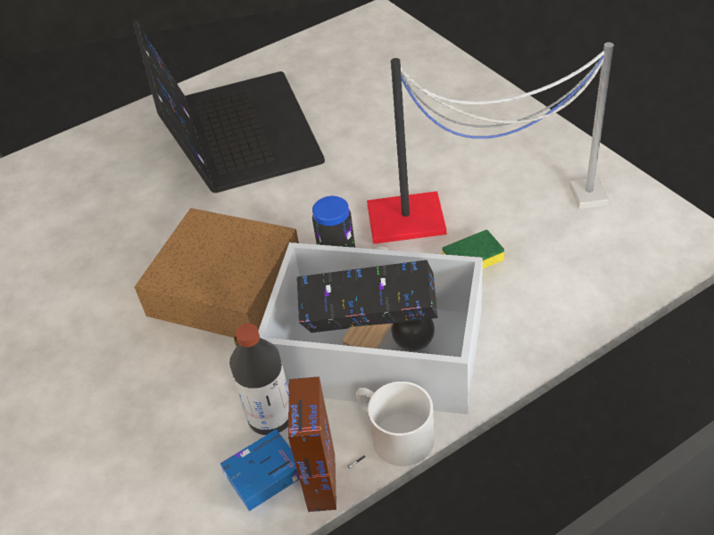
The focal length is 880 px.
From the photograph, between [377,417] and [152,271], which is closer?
[377,417]

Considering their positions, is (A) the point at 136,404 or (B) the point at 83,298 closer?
(A) the point at 136,404

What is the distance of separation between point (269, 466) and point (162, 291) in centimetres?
35.3

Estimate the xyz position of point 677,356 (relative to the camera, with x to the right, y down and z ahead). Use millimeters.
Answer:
(890, 246, 2427)

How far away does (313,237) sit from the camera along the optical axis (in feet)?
5.065

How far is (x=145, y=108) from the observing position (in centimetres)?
186.5

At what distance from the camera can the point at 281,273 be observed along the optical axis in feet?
4.339

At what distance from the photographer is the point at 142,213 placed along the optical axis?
5.347ft

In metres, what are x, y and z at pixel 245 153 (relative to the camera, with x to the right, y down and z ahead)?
(-0.216, -0.222, 1.705)

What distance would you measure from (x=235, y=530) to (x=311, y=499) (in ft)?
0.373

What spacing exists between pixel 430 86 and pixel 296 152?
1.104ft

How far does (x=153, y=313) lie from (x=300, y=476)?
45.9 cm

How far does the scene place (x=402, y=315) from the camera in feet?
4.090

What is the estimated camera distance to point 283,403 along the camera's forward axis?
4.053 ft

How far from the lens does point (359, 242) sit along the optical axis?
1.526 metres

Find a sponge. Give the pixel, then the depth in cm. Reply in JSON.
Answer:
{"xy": [477, 248], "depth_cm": 145.2}

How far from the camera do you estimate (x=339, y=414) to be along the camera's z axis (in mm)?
1281

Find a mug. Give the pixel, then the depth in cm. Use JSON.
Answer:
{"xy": [400, 416], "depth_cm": 126.3}

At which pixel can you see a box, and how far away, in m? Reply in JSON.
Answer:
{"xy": [311, 443], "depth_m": 1.056}

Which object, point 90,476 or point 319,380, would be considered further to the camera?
point 90,476
